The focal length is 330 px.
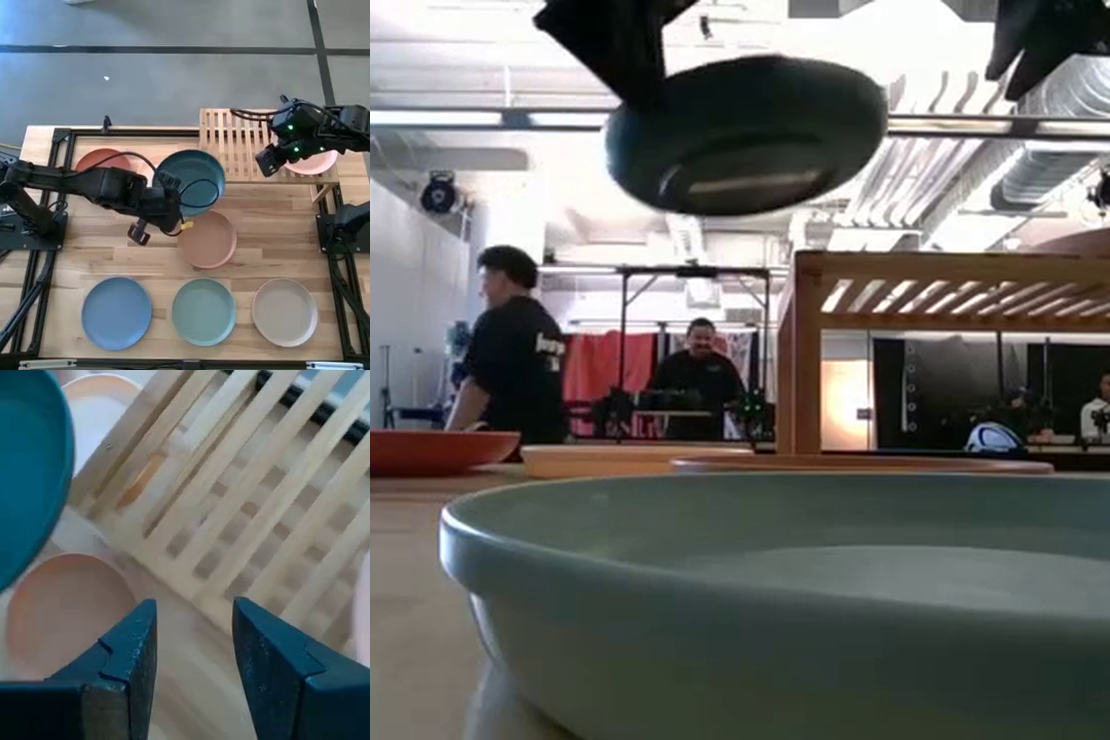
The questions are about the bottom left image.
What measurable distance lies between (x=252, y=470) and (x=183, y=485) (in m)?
0.052

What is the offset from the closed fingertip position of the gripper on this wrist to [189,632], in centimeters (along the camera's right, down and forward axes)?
(0.1, 7.5, 29.3)

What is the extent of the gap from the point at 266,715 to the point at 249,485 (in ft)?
0.622

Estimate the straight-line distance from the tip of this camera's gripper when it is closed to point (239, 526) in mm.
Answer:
143

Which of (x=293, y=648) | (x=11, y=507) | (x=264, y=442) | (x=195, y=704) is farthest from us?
(x=195, y=704)

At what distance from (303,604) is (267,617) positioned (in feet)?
0.491

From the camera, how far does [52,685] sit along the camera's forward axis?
3.4cm

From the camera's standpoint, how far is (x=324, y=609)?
22.5 cm

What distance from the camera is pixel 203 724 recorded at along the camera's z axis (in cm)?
38.4

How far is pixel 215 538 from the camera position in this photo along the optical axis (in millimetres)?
243

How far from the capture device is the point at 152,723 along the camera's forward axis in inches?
15.43

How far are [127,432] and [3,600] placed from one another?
12.42 inches

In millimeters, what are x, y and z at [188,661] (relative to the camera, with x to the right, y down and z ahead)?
(4, 127, 398)

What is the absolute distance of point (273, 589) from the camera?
0.760ft

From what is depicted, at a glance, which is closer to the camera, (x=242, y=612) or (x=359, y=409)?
(x=242, y=612)

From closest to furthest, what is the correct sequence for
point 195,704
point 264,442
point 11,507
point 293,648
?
point 293,648 → point 11,507 → point 264,442 → point 195,704

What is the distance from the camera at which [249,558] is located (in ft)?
0.779

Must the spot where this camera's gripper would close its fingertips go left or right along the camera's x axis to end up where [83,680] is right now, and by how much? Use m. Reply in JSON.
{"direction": "left", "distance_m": 0.021}

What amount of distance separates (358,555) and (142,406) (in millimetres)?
197

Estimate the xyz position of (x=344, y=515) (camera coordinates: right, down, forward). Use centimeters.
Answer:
(11.0, -2.7, 23.7)

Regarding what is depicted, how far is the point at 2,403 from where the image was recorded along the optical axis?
0.797 ft

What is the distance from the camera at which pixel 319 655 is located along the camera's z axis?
0.069 meters

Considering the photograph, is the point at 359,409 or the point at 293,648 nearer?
the point at 293,648

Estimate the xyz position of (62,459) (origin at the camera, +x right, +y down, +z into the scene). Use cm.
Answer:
(-7.8, -6.0, 20.7)

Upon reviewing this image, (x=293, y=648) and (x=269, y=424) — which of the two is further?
(x=269, y=424)

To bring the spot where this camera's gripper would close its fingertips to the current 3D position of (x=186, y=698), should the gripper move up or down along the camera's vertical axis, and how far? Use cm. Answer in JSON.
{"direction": "down", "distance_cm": 15.0}

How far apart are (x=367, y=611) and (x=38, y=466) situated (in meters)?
0.232
